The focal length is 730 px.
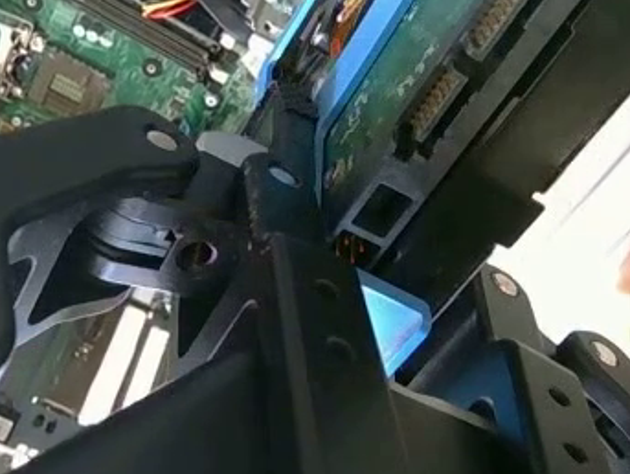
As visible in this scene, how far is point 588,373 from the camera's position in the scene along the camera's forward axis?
115mm

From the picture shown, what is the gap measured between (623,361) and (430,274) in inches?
1.35

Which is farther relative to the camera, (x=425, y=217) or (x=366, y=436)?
(x=425, y=217)

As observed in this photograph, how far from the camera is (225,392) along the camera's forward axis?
0.077m

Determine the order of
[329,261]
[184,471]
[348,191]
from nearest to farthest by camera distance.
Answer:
[184,471], [329,261], [348,191]

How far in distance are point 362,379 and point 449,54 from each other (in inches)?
2.05

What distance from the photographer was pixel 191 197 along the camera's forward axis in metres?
0.111

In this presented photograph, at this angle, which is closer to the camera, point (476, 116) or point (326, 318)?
point (326, 318)

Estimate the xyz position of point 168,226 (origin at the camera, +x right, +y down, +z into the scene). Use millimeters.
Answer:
(-21, -2, 105)

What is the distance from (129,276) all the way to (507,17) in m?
0.065

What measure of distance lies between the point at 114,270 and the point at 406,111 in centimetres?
5.0

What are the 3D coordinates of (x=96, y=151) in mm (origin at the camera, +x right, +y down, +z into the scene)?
(-30, -12, 98)

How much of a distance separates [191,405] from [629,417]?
69mm

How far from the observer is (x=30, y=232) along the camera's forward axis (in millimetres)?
85

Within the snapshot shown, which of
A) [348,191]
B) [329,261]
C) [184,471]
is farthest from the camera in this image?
[348,191]

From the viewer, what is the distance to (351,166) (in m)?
0.124

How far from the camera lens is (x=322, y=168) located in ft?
0.450

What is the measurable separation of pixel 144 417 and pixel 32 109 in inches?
15.99

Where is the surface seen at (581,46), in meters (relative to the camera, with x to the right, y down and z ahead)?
(0.036, -0.026, 0.098)

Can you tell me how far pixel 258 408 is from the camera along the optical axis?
7.7 cm

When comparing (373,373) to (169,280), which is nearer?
(373,373)

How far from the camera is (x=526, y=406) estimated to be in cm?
8.9

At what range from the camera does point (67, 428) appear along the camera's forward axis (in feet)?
1.344
